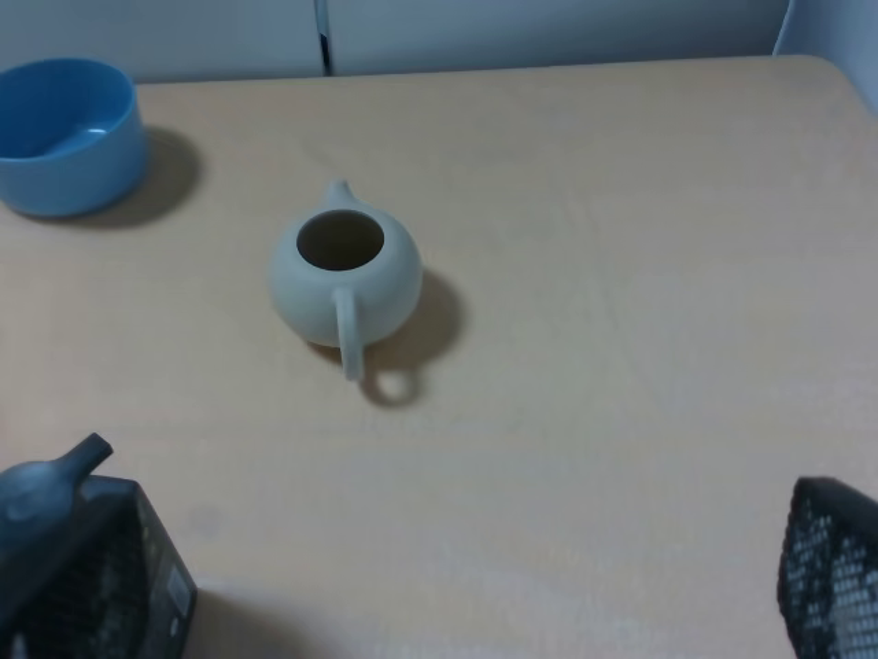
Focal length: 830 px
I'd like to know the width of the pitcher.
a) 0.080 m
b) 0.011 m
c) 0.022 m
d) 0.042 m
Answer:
a) 0.080 m
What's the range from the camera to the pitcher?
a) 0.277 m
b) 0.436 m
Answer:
b) 0.436 m
